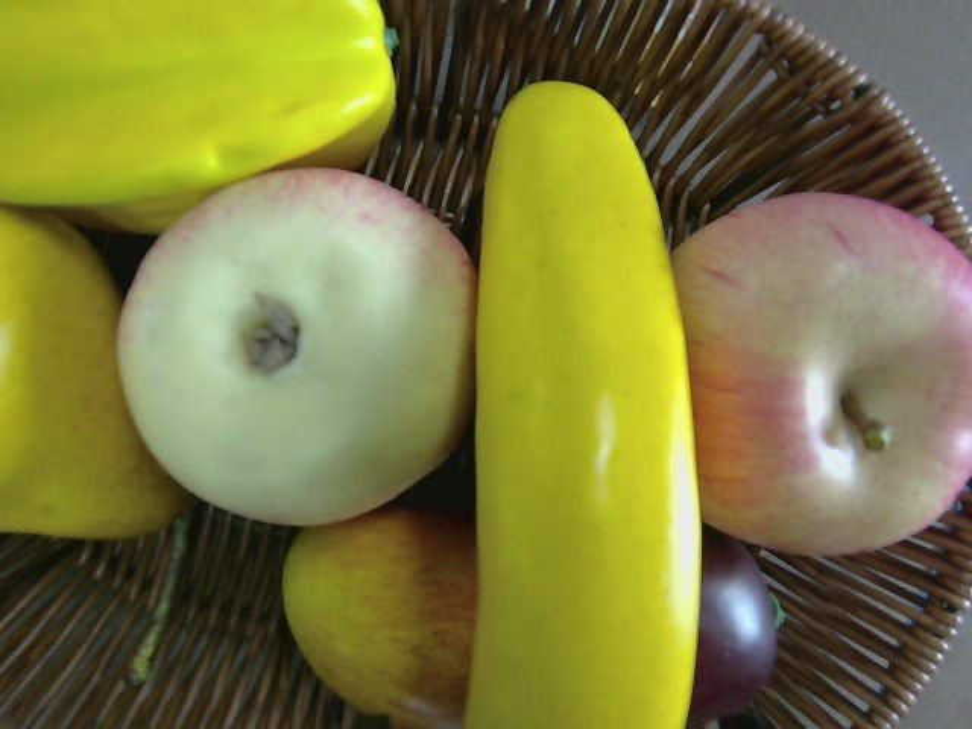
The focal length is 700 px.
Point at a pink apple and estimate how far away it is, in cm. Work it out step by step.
Position in the image: (828, 302)
Endpoints: (814, 193), (855, 551)
Apparent span = sqrt((855 - 814)^2 + (551 - 193)^2) = 360 px
Actual span ≈ 7.6 cm
Distance = focal length * actual span / apparent span = 700 * 7.6 / 360 = 14.8 cm
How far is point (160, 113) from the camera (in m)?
0.14
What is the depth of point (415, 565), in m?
0.16
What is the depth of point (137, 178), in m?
0.14
